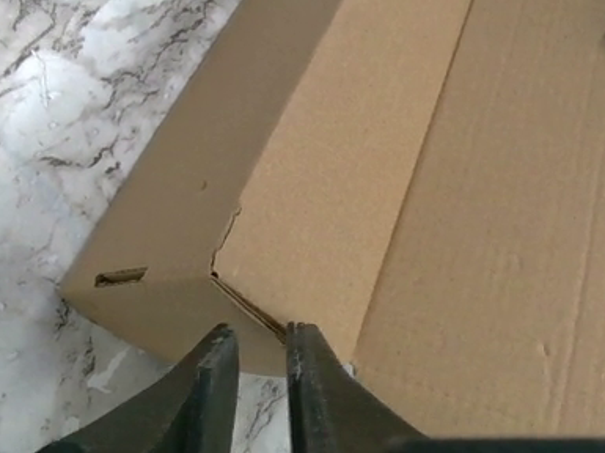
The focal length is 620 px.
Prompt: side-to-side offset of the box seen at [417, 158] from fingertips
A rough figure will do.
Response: 5 cm right.

